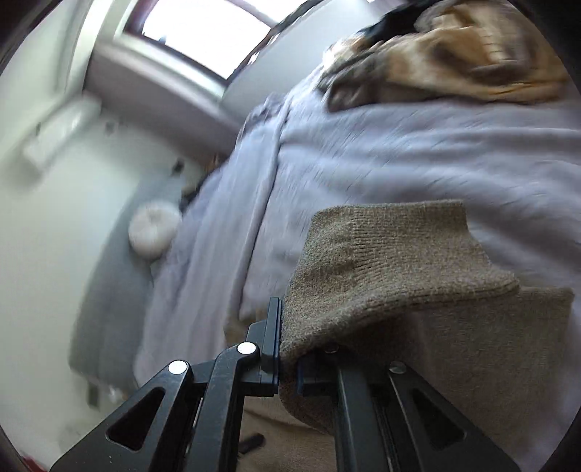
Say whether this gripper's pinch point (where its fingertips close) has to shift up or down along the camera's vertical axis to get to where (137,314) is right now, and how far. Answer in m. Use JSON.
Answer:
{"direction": "down", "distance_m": 0.359}

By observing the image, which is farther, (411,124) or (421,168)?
(411,124)

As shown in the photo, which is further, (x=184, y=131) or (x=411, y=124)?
(x=184, y=131)

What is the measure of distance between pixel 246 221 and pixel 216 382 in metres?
0.57

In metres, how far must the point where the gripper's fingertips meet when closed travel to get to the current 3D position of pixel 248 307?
0.32

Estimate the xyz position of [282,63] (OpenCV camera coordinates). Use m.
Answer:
(-0.024, -1.384, 1.244)

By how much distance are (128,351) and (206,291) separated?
0.97m

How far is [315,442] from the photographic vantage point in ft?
0.61

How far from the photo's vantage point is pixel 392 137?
31.5cm

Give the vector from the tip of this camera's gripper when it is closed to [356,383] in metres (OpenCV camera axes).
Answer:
(0.021, 0.006, -0.069)

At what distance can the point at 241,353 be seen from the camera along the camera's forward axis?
0.253ft

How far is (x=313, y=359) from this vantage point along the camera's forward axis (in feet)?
0.26

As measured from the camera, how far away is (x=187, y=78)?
1328 mm

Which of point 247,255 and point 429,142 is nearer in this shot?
point 429,142

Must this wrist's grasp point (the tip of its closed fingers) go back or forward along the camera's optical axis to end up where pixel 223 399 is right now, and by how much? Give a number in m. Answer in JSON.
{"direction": "back", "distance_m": 0.075}

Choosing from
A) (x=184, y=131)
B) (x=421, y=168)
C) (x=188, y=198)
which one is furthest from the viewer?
(x=184, y=131)

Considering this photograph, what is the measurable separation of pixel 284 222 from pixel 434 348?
14.97 inches

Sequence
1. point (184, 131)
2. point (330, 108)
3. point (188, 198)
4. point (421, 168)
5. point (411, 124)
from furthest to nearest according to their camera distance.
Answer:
point (184, 131)
point (188, 198)
point (330, 108)
point (411, 124)
point (421, 168)

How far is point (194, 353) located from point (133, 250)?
1.05 meters

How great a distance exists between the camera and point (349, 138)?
40.7 cm

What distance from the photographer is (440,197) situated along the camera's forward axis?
0.20 meters

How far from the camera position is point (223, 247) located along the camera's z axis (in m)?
0.66

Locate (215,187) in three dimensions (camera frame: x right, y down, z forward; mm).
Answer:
(-421, -374, 1271)

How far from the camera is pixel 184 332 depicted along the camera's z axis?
1.974 feet

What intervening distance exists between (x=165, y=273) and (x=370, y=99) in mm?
1210

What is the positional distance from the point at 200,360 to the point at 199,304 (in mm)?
184

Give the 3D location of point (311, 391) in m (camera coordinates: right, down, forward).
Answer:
(0.009, 0.050, 0.068)
